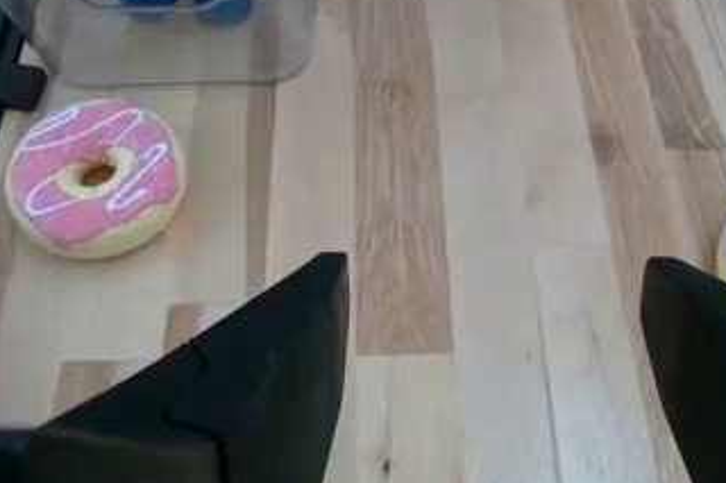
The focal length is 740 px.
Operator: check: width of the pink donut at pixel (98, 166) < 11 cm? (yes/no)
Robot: Yes
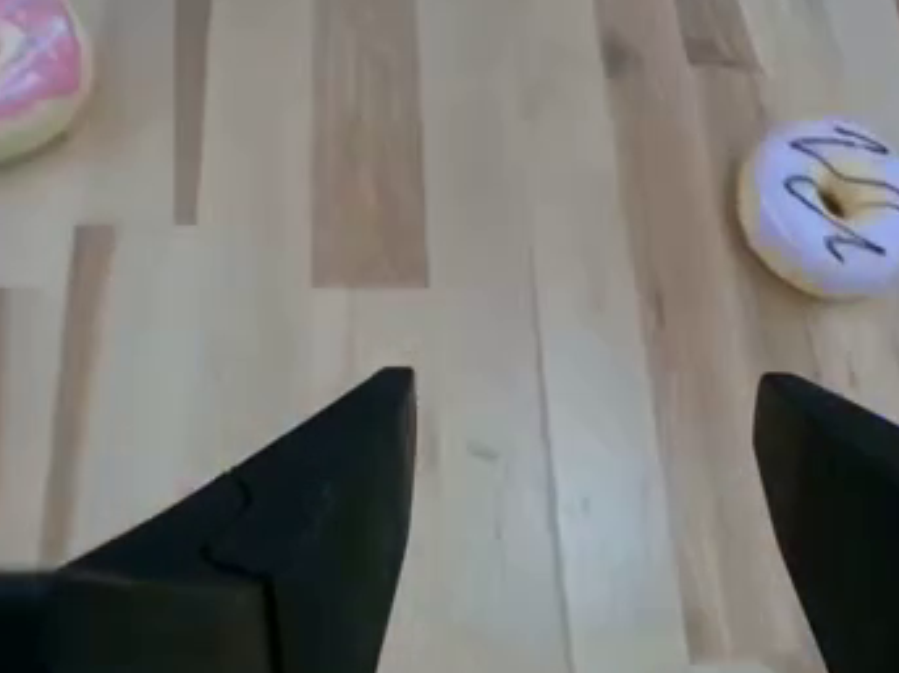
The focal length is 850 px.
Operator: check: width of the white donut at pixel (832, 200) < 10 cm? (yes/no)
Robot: Yes
